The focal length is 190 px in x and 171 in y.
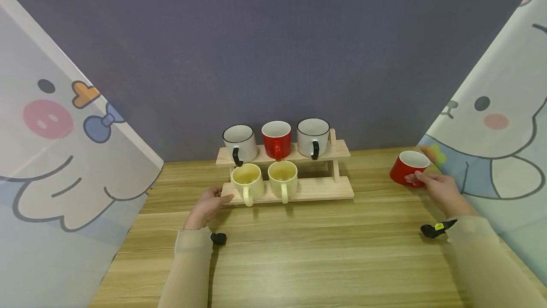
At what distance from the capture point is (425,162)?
0.561 meters

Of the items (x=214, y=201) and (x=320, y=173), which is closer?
(x=214, y=201)

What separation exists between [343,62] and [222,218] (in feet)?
1.864

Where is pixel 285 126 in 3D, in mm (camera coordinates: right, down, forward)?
(28, -82, 525)

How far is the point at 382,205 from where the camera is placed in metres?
0.565

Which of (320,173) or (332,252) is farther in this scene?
(320,173)

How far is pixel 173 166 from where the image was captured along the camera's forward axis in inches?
29.65

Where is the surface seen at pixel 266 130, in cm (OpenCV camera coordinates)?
(-2.5, -7.2, 52.7)

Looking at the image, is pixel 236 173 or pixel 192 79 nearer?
pixel 192 79

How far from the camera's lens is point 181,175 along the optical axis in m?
0.720

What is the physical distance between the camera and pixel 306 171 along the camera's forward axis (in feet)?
2.307

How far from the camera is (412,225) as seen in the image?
516 mm

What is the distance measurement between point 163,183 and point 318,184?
541 mm

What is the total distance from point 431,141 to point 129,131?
1016mm

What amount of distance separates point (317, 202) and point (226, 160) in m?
0.311

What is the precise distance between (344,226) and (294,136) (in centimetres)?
31.5

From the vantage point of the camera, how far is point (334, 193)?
1.820 feet

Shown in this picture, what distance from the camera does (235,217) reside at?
1.887 feet

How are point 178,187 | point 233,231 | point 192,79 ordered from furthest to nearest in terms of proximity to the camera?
1. point 178,187
2. point 233,231
3. point 192,79

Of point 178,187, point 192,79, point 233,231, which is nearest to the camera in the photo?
point 192,79

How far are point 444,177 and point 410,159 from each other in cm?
9.3

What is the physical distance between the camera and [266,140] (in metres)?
0.535

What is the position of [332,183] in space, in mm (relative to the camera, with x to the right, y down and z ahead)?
(172, 99, 580)
